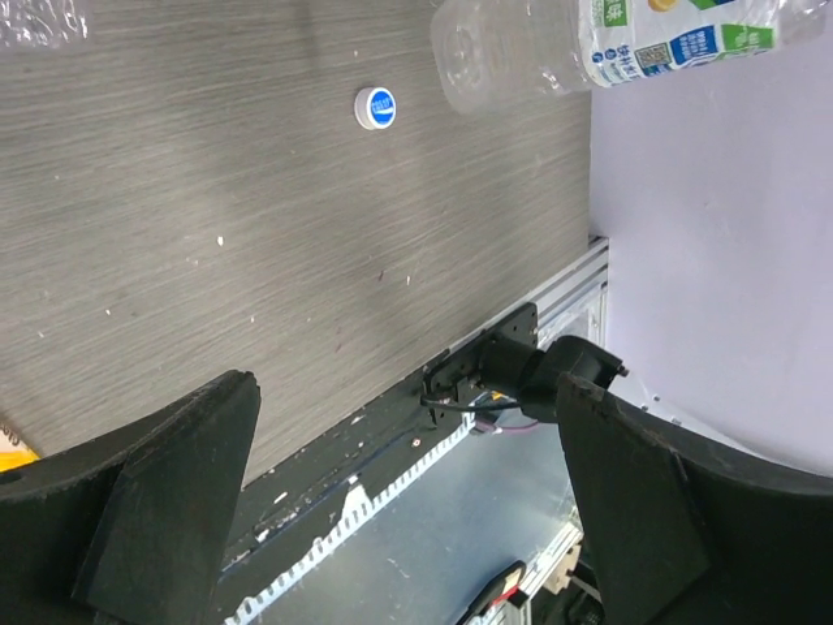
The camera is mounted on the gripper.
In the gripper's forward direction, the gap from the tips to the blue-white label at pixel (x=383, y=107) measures 29.1 centimetres.
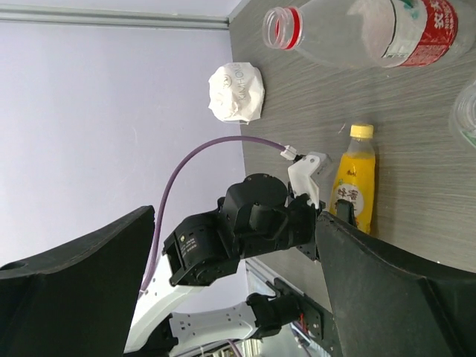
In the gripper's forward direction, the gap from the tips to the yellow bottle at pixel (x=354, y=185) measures 17.6 centimetres.
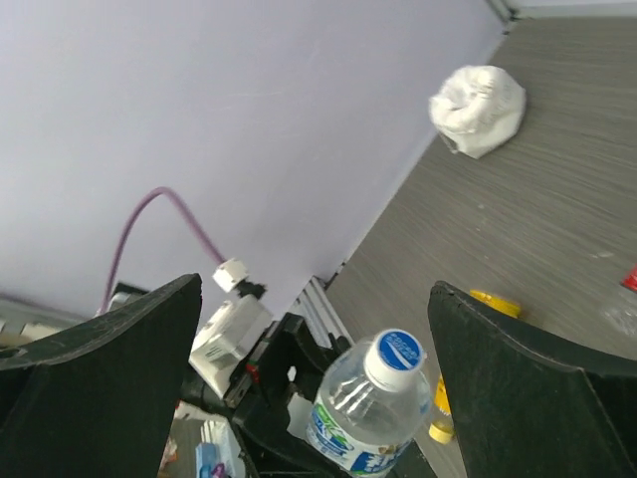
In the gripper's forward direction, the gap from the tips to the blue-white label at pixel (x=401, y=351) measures 1.0 centimetres.
